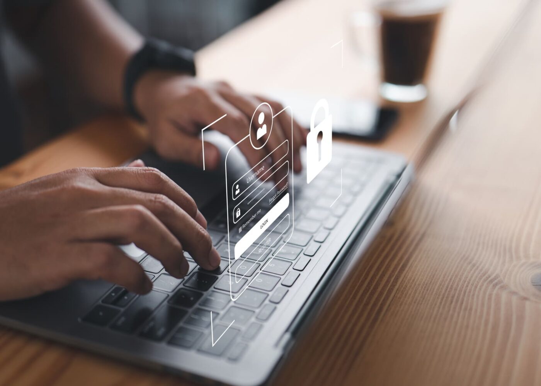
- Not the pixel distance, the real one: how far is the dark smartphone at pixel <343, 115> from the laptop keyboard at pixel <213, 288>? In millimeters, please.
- approximately 341 mm
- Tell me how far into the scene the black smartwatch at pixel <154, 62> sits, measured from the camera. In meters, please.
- approximately 0.830 m
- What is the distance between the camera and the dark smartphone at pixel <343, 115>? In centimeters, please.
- approximately 83.8 cm
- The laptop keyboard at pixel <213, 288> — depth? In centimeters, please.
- approximately 54.9 cm
